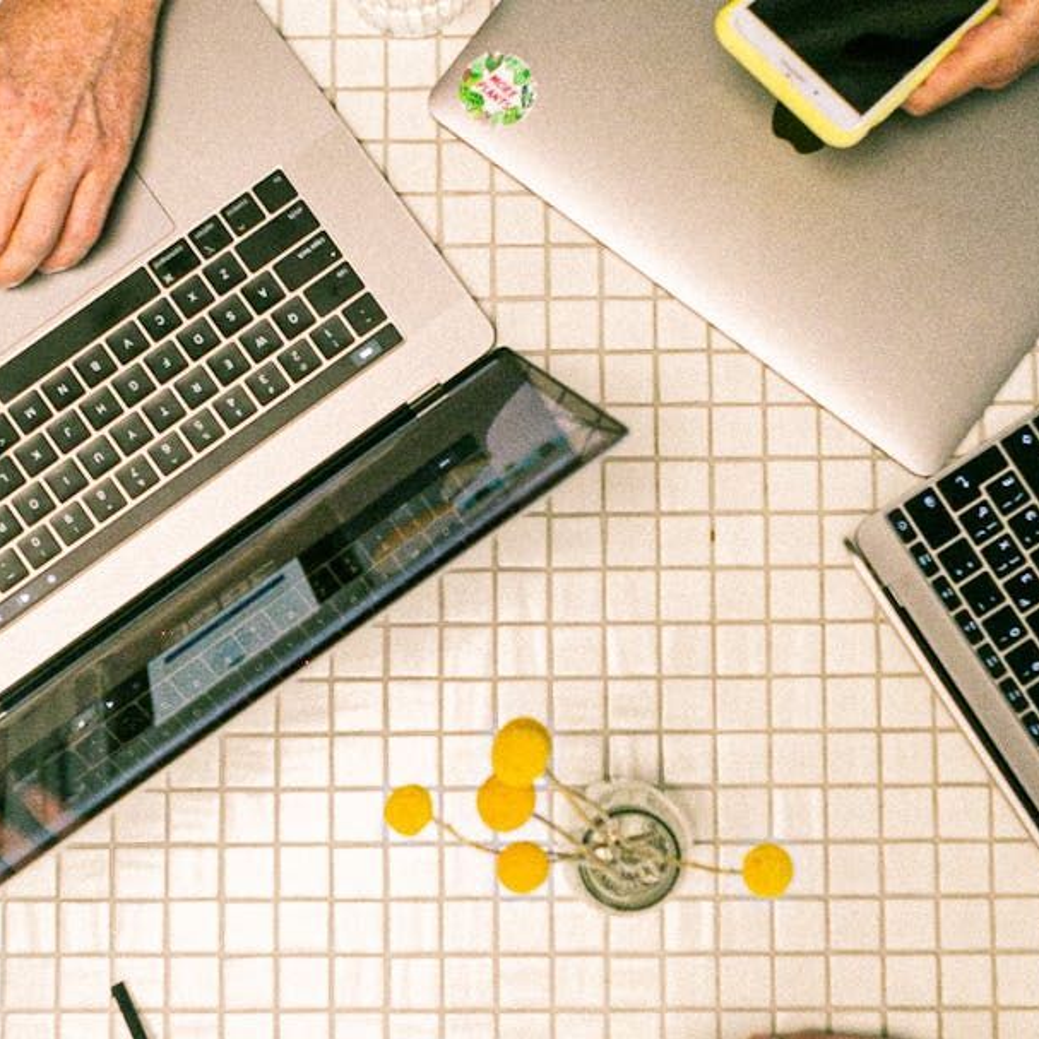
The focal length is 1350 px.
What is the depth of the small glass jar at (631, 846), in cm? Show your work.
Edge pixels: (631, 780), (631, 913)
Physical size ≈ 9.5 cm
Apparent size = 913 - 780 = 133 px
Depth = focal length · physical size / apparent size = 1350 · 9.5 / 133 = 96.4 cm
